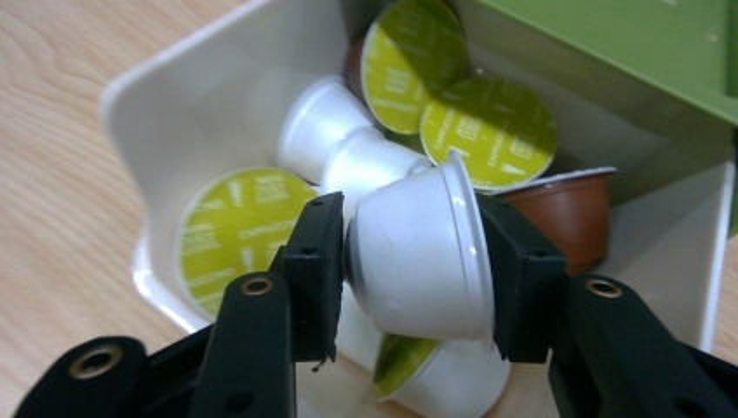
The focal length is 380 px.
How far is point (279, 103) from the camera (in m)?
0.143
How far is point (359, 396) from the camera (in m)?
0.152
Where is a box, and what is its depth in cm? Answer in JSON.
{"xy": [195, 108], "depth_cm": 11.0}
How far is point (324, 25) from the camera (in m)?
0.140
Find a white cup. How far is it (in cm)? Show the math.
Pixel: (418, 260)
Opposite edges: (401, 180), (432, 337)
Size in pixels = √((432 − 401)² + (337 − 180)²) = 160 px
Real size ≈ 3.6 cm
Distance from the camera = focal length × real size ÷ size in pixels = 380 × 3.6 ÷ 160 = 8.6 cm
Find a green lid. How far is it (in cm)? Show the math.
Pixel: (237, 227)
Opposite edges: (191, 293), (277, 169)
Size in pixels = √((277 − 191)² + (293 − 169)²) = 151 px
Real size ≈ 4.6 cm
Distance from the camera = focal length × real size ÷ size in pixels = 380 × 4.6 ÷ 151 = 11.6 cm
